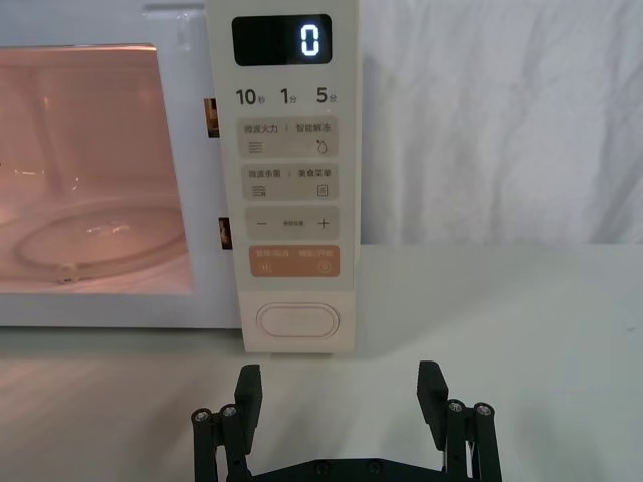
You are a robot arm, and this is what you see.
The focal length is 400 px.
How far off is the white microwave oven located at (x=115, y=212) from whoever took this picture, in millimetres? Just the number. 476
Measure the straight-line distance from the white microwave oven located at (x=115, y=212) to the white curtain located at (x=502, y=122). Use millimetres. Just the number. 506
